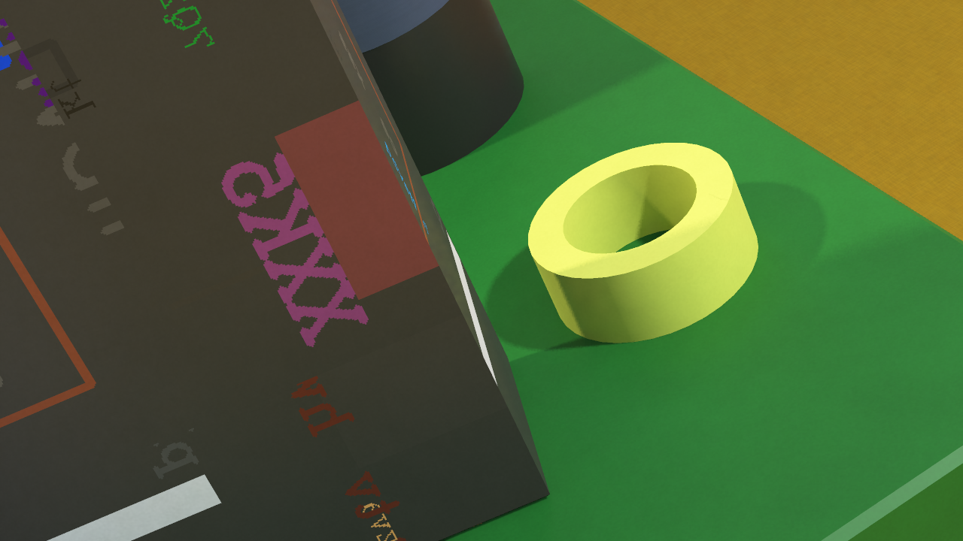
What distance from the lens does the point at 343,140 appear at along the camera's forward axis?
424 mm

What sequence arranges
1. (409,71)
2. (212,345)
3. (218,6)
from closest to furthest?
(218,6), (212,345), (409,71)

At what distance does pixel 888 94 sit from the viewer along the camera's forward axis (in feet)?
6.24

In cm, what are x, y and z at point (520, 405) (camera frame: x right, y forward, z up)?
(0.8, 49.6, -2.9)

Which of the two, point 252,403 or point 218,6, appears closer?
point 218,6

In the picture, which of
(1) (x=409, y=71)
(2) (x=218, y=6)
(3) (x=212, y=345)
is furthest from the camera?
(1) (x=409, y=71)

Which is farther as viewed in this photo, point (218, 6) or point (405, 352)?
point (405, 352)

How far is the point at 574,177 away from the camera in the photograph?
53.4cm

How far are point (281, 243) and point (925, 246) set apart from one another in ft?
0.49

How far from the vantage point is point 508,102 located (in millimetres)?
605

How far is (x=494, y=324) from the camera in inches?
20.97

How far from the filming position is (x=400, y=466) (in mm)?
465

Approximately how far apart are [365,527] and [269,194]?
0.08m

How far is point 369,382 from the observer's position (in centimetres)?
45.3

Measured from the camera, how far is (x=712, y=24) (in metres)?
2.10

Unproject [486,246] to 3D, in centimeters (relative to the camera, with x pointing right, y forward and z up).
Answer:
(0.1, 56.1, 0.6)

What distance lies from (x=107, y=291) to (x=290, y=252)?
3.5 cm

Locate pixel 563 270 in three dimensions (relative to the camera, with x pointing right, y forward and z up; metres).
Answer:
(0.018, 0.505, 0.000)

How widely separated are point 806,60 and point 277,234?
1.60 meters

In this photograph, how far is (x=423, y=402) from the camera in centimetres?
45.7

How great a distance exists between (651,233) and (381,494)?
108mm

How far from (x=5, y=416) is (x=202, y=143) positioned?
0.232 ft
